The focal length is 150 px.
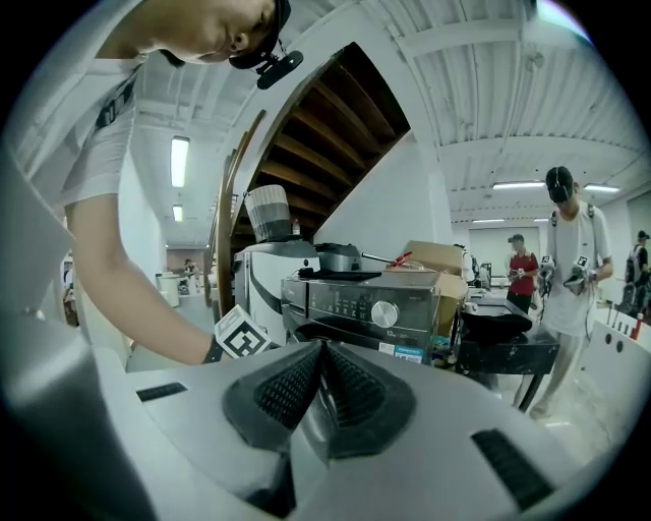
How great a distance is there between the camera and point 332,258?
1608 millimetres

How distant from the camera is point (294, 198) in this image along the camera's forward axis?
180.6 cm

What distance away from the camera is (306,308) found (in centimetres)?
55.9

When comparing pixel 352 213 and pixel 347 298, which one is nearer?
pixel 347 298

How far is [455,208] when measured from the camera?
3983mm

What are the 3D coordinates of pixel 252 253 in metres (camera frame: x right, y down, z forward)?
(-0.525, -0.072, 1.050)

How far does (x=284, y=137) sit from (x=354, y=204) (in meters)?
1.234

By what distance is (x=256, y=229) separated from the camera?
1.210 meters

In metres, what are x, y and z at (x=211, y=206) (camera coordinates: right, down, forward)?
(-2.692, -1.363, 3.010)

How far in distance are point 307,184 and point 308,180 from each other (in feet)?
0.201

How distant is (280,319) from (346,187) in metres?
1.876

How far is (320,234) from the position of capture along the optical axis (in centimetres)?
242.2

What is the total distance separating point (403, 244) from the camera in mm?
1720

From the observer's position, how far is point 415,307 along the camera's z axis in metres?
0.312

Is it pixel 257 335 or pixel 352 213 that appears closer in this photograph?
pixel 257 335

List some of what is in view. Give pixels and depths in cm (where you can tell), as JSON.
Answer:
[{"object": "black table", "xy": [509, 346]}, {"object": "machine", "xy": [356, 300], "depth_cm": 41.5}]

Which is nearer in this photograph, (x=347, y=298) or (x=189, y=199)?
(x=347, y=298)

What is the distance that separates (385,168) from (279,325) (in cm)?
211.0
